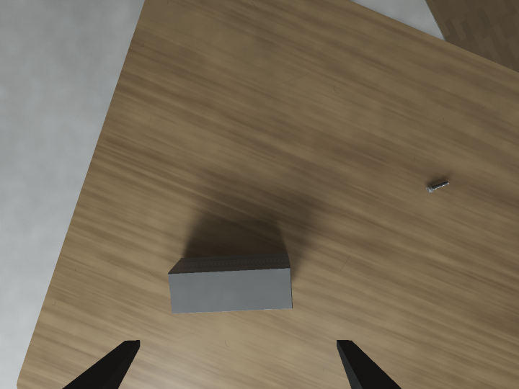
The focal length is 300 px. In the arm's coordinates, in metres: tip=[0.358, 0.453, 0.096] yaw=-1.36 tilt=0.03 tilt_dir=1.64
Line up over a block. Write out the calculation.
Block: at (231, 283)
Going straight down, the gripper lands at: (248, 283)
Offset right in the picture: about -0.013 m
Offset up in the picture: about 0.000 m
Picture right, in the arm's axes = (cos(yaw), sin(yaw)) = (cos(-1.36), sin(-1.36)) = (0.209, -0.978)
Picture up, in the arm's axes = (-sin(yaw), cos(yaw)) = (0.978, 0.209)
Move = offset right * picture right + offset up * picture up = -0.013 * (0.209, -0.978) + 0.000 * (0.978, 0.209) = (-0.003, 0.013) m
New position = tip + move = (0.358, 0.453) + (-0.003, 0.013) = (0.355, 0.466) m
Distance to move = sqrt((-0.003)^2 + 0.013^2) = 0.013 m
Lined up before moving (within 0.02 m)? 0.013 < 0.02, so yes
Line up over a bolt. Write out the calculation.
Bolt: at (431, 188)
Going straight down, the gripper lands at: (248, 283)
Offset right in the picture: about 0.149 m
Offset up in the picture: about 0.070 m
Picture right, in the arm's axes = (cos(yaw), sin(yaw)) = (cos(-1.36), sin(-1.36)) = (0.209, -0.978)
Picture up, in the arm's axes = (-sin(yaw), cos(yaw)) = (0.978, 0.209)
Move = offset right * picture right + offset up * picture up = 0.149 * (0.209, -0.978) + 0.070 * (0.978, 0.209) = (0.100, -0.131) m
New position = tip + move = (0.358, 0.453) + (0.100, -0.131) = (0.458, 0.322) m
Distance to move = sqrt(0.100^2 + (-0.131)^2) = 0.165 m
Lined up before moving (within 0.02 m)? 0.165 >= 0.02, so no
